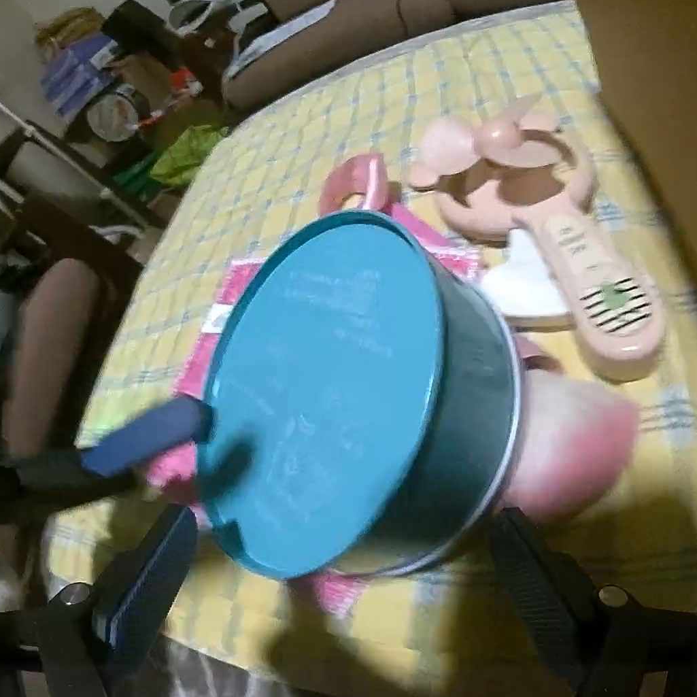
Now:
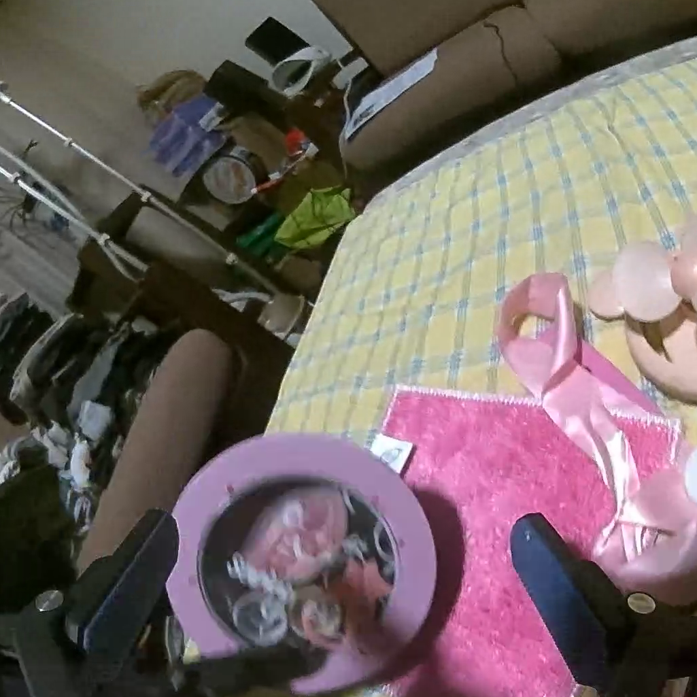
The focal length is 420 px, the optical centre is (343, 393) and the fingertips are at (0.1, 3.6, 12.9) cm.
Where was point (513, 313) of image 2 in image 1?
[338, 192]
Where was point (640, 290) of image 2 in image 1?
[441, 150]
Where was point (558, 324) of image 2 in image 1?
[368, 187]
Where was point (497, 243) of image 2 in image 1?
[338, 146]
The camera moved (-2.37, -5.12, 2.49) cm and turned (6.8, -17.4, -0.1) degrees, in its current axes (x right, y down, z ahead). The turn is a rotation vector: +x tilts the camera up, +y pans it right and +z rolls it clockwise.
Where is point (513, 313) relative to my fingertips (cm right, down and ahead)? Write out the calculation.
Same point in image 1: (338, 192)
Lens distortion: too large to triangulate
Depth ≈ 21.3 cm
Right of the camera ≈ 9.3 cm
Down from the camera ≈ -4.3 cm
Offset = (right, down, depth) - fingertips = (9.3, -4.3, 21.3) - (0.1, 3.6, 12.9) = (9.2, -7.9, 8.4) cm
Between the fingers? no
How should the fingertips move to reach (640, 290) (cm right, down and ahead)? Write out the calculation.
Same point in image 1: (441, 150)
Lens distortion: too large to triangulate
Depth ≈ 13.5 cm
Right of the camera ≈ 12.1 cm
Down from the camera ≈ -4.2 cm
Offset = (right, down, depth) - fingertips = (12.1, -4.2, 13.5) - (0.1, 3.6, 12.9) = (12.0, -7.8, 0.6) cm
Between the fingers? no
